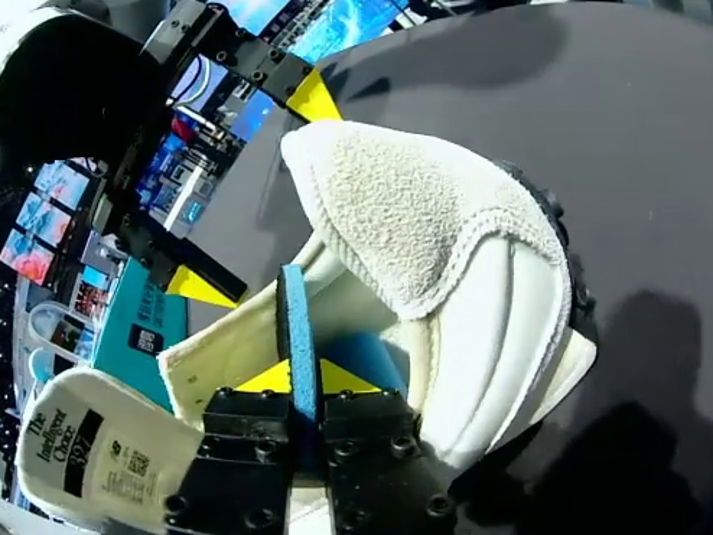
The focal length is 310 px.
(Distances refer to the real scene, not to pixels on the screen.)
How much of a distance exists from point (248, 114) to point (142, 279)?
73.00 inches

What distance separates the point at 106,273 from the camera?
376.1 centimetres

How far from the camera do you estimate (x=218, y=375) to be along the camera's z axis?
11.1 centimetres

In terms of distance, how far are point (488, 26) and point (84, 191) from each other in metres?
5.705

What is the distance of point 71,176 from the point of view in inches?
125.74

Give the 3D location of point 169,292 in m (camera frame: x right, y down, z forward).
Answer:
(-0.093, 0.013, 0.132)

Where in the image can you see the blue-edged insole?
(298, 325)

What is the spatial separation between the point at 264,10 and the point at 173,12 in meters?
2.418

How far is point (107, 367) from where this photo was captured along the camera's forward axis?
269 mm

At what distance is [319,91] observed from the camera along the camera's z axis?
0.353 feet

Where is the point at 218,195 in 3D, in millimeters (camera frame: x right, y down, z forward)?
(-354, -186, 716)

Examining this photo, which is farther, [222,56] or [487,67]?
[487,67]

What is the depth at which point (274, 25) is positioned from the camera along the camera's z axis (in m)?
1.760

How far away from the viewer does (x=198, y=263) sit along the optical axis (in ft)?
0.448

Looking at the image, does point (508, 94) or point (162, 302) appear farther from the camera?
point (162, 302)

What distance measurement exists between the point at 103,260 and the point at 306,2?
4769 millimetres

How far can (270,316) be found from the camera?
12.0 cm

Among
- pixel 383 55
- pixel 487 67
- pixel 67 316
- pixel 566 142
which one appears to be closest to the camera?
pixel 566 142
